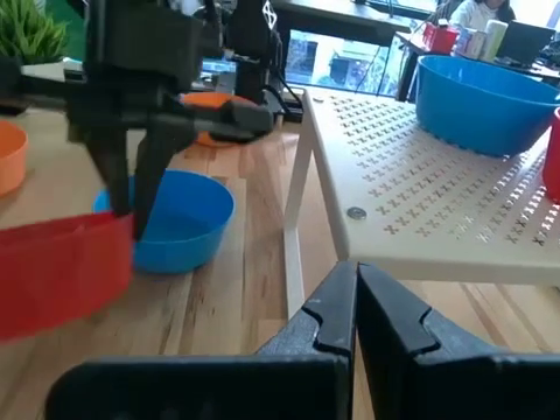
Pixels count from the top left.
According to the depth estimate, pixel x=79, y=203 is 415 mm from the camera.
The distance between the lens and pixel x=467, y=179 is 226 mm.
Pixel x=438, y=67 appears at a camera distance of 306 mm.
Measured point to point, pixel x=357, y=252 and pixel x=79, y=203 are 354 mm apart.
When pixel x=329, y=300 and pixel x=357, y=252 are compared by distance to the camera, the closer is pixel x=329, y=300.
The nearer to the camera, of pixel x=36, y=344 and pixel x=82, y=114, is pixel x=82, y=114.
